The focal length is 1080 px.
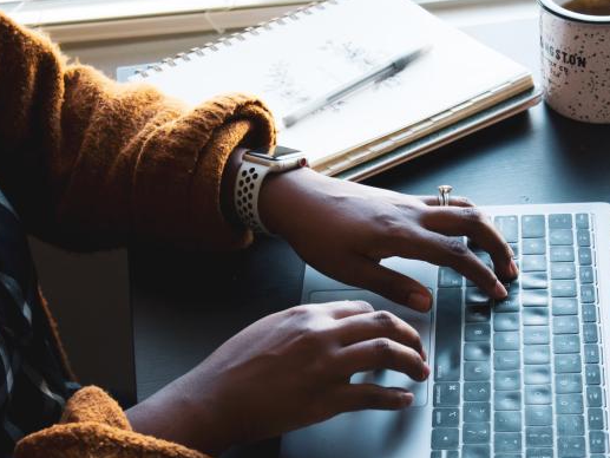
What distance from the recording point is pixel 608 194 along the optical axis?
86 cm

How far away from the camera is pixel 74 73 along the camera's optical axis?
949mm

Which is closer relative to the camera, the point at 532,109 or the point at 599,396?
the point at 599,396

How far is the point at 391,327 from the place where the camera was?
0.72m

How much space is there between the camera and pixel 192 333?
80 cm

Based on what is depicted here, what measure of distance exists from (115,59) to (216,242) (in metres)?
0.51

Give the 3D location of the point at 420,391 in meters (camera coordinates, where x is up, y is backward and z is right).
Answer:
(-0.11, -0.72, 0.08)

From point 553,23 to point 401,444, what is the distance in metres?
0.40

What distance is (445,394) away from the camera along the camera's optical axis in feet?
2.33

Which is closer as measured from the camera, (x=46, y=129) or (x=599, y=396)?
(x=599, y=396)

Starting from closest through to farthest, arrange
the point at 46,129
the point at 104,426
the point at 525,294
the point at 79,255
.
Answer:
the point at 104,426 < the point at 525,294 < the point at 46,129 < the point at 79,255

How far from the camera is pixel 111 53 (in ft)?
4.30

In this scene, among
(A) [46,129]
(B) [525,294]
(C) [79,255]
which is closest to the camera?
(B) [525,294]

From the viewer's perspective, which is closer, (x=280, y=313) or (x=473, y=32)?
(x=280, y=313)

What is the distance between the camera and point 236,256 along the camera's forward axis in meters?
0.88

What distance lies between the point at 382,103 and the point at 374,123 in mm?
31

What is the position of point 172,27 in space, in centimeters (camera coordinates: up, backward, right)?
(24, -131, -16)

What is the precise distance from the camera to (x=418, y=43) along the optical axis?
1.01m

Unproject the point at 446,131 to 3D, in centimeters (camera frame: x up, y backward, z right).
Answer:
(8, -93, 12)

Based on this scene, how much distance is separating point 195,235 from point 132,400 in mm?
440

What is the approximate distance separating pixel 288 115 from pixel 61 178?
201 millimetres

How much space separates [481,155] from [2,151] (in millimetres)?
410

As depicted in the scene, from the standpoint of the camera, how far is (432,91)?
0.95 meters
